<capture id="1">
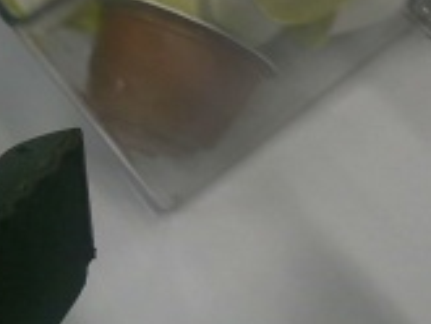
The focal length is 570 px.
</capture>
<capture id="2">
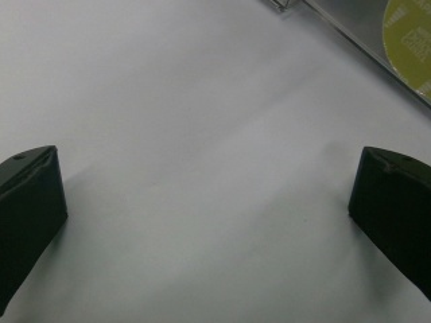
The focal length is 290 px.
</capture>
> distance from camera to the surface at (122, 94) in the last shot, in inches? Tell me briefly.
Estimated at 4.4 in.
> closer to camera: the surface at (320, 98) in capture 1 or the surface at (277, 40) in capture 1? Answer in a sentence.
That would be the surface at (277, 40) in capture 1.
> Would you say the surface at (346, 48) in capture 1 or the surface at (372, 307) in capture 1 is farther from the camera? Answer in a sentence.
I'd go with the surface at (346, 48) in capture 1.
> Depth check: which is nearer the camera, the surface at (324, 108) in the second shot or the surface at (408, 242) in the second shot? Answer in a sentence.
That would be the surface at (408, 242) in the second shot.
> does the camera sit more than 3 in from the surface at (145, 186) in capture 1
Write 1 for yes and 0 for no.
1
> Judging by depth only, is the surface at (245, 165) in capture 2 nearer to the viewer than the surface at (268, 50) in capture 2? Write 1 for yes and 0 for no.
1
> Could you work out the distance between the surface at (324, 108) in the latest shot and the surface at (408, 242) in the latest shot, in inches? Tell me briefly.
Roughly 2.4 in in a straight line.
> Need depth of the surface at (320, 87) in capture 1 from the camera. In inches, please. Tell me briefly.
Roughly 7.2 in.
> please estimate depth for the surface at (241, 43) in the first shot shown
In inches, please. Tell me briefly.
Somewhere near 5.4 in.
